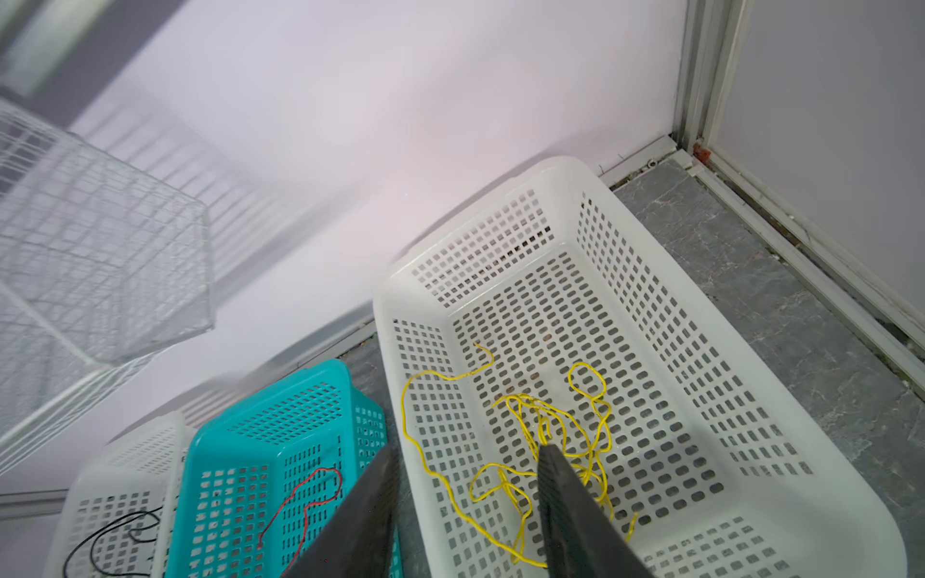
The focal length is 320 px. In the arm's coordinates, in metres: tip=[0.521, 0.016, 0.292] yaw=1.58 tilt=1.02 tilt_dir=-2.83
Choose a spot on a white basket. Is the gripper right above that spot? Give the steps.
White basket: pixel (544, 278)
Spot straight below the gripper: (587, 457)
Error right in the picture ≈ -0.018 m
Error up in the picture ≈ 0.182 m
Picture right, in the arm's axes = (cos(yaw), sin(yaw)) = (cos(1.58), sin(1.58)) = (-0.009, 1.000)
Picture up, in the arm's axes = (-sin(yaw), cos(yaw)) = (-1.000, -0.009)
Move = error right × picture right + error up × picture up = -0.018 × (-0.009, 1.000) + 0.182 × (-1.000, -0.009) = (-0.182, -0.020) m
Goal = tip + move = (0.521, 0.016) + (-0.182, -0.020) = (0.339, -0.004) m
Length of the move = √((-0.182)² + (-0.020)²) = 0.183 m
Lined up (within 0.02 m)? 0.183 ≥ 0.02, so no
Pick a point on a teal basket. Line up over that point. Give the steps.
Teal basket: pixel (310, 424)
Spot straight below the gripper: (587, 457)
Error right in the picture ≈ -0.348 m
Error up in the picture ≈ 0.039 m
Picture right, in the arm's axes = (cos(yaw), sin(yaw)) = (cos(1.58), sin(1.58)) = (-0.009, 1.000)
Picture up, in the arm's axes = (-sin(yaw), cos(yaw)) = (-1.000, -0.009)
Move = error right × picture right + error up × picture up = -0.348 × (-0.009, 1.000) + 0.039 × (-1.000, -0.009) = (-0.036, -0.348) m
Goal = tip + move = (0.521, 0.016) + (-0.036, -0.348) = (0.485, -0.332) m
Length of the move = √((-0.036)² + (-0.348)²) = 0.350 m
Lined up to begin with (within 0.02 m)? 0.350 ≥ 0.02, so no
